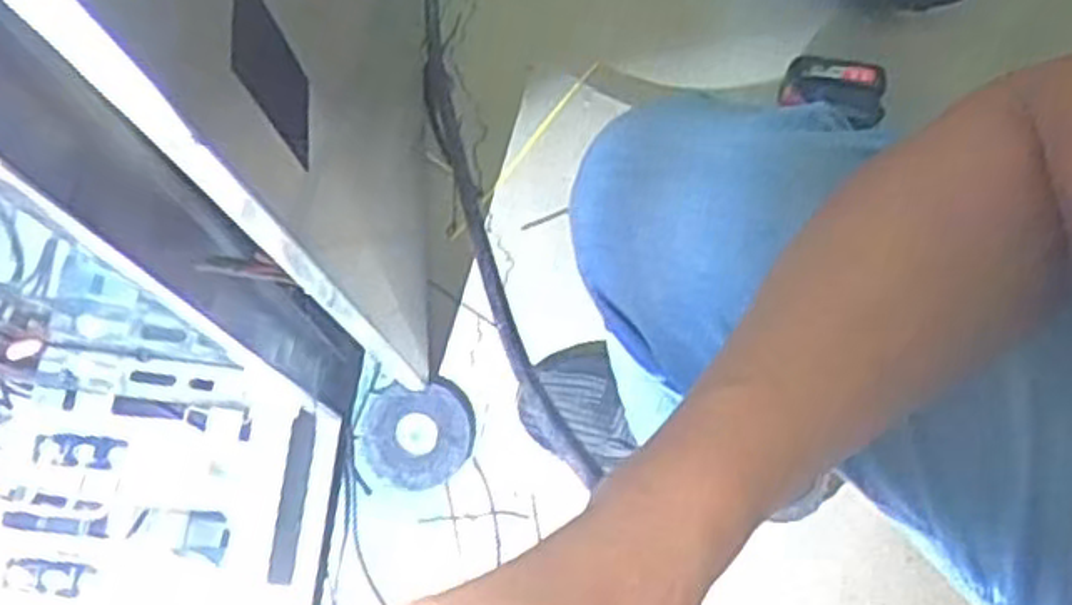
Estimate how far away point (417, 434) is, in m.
0.97
